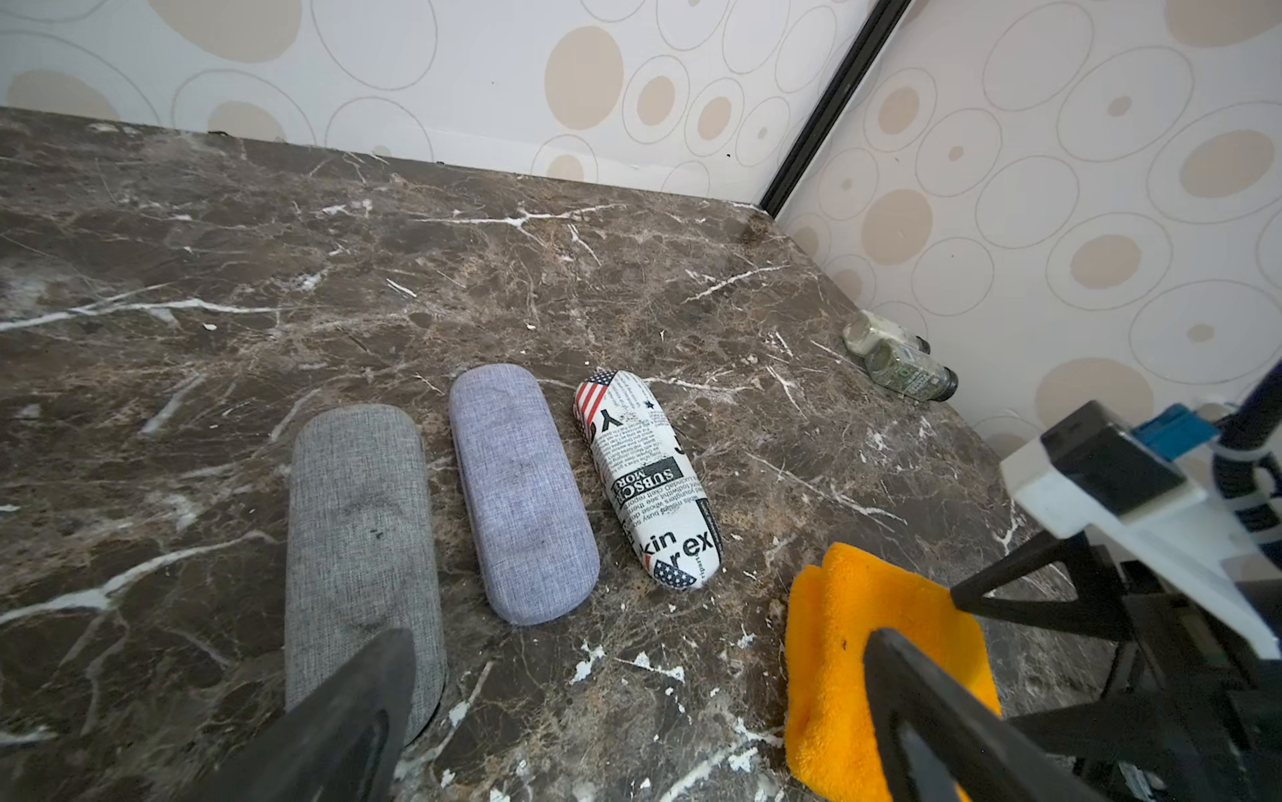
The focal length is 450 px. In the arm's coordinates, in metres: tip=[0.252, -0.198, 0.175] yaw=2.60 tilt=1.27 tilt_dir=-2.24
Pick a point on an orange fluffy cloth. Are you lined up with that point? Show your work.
Orange fluffy cloth: at (852, 597)
Going straight down, the gripper lands at: (497, 768)
Gap right in the image ≈ 0.194 m
Gap up in the image ≈ 0.084 m
Image right, in the arm's axes = (cos(yaw), sin(yaw)) = (cos(2.60), sin(2.60)) = (-0.857, 0.516)
Image up, in the arm's axes = (-sin(yaw), cos(yaw)) = (-0.516, -0.857)
Move = gap right × image right + gap up × image up = 0.194 × (-0.857, 0.516) + 0.084 × (-0.516, -0.857) = (-0.210, 0.028) m
New position = tip + move = (0.252, -0.198) + (-0.210, 0.028) = (0.042, -0.170) m
Distance to move = √((-0.210)² + 0.028²) = 0.212 m
Lined up (within 0.02 m)? 0.212 ≥ 0.02, so no
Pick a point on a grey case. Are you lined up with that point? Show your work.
Grey case: at (531, 532)
Going straight down, the gripper lands at: (497, 768)
Gap right in the image ≈ -0.007 m (as if seen from straight overhead; perspective puts the point's pixel right of the landing spot)
Gap up in the image ≈ 0.091 m
Image right, in the arm's axes = (cos(yaw), sin(yaw)) = (cos(2.60), sin(2.60)) = (-0.857, 0.516)
Image up, in the arm's axes = (-sin(yaw), cos(yaw)) = (-0.516, -0.857)
Move = gap right × image right + gap up × image up = -0.007 × (-0.857, 0.516) + 0.091 × (-0.516, -0.857) = (-0.041, -0.082) m
New position = tip + move = (0.252, -0.198) + (-0.041, -0.082) = (0.211, -0.280) m
Distance to move = √((-0.041)² + (-0.082)²) = 0.092 m
Lined up (within 0.02 m)? 0.092 ≥ 0.02, so no
